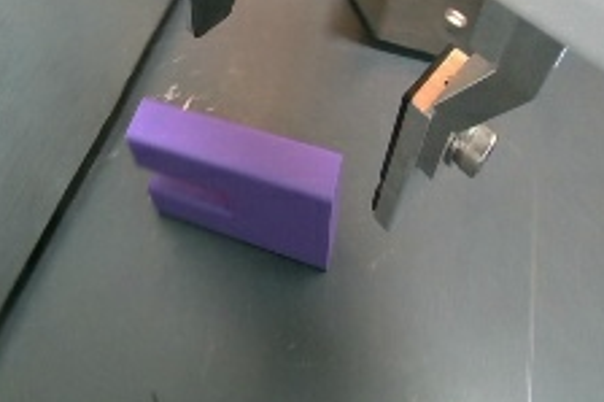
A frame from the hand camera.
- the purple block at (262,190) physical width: 53 mm
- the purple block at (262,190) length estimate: 98 mm
